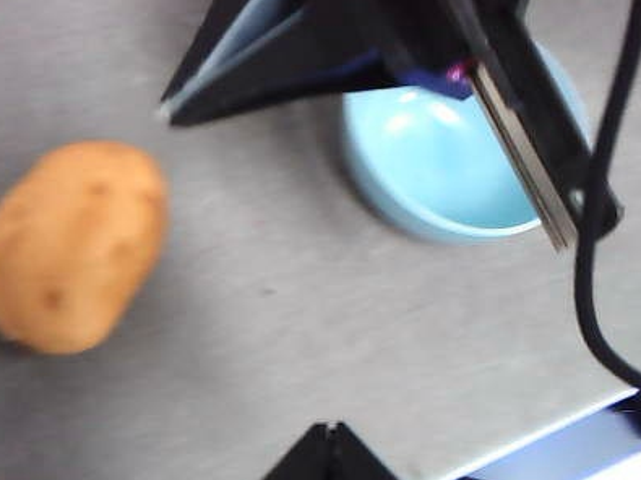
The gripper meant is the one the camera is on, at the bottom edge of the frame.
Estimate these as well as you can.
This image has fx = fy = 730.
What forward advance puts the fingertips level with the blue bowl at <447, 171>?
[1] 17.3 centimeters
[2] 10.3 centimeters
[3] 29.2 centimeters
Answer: [3]
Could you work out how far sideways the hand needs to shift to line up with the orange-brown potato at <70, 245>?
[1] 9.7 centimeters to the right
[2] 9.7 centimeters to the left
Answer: [2]
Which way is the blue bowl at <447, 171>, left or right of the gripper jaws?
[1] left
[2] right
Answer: [2]
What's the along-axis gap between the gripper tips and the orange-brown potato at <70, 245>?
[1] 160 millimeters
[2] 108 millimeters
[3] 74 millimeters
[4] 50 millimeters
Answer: [1]
